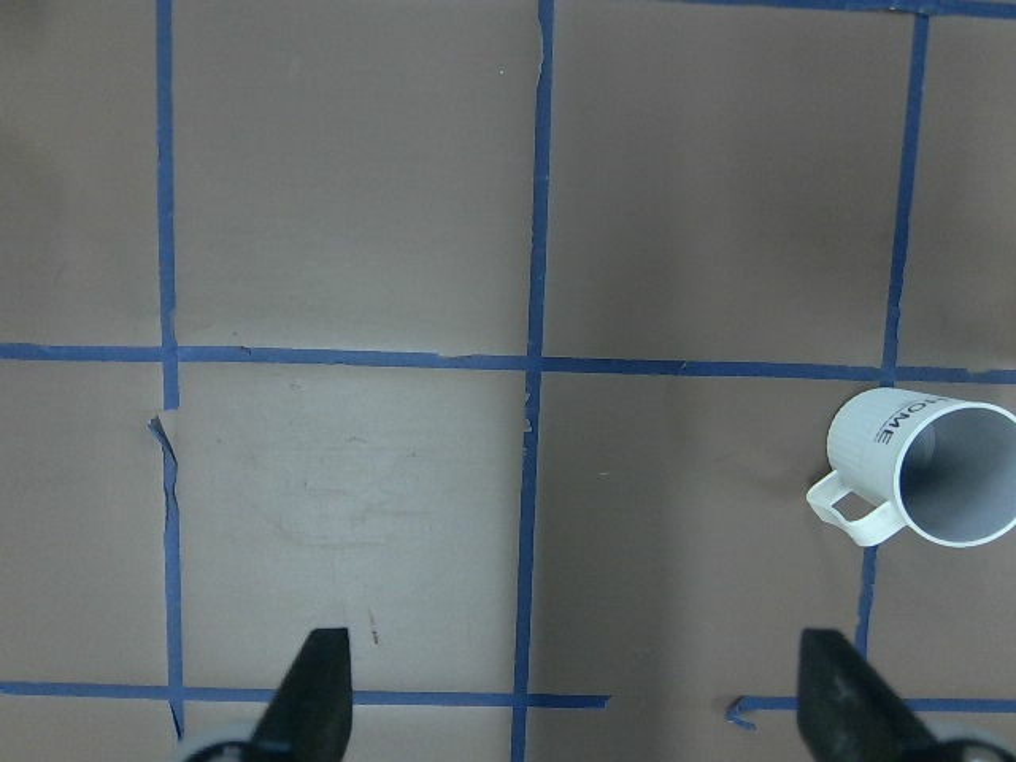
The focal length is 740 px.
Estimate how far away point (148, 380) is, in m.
0.487
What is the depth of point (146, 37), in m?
0.463
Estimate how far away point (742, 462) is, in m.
0.504
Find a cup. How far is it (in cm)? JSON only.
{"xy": [929, 459], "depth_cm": 50.0}
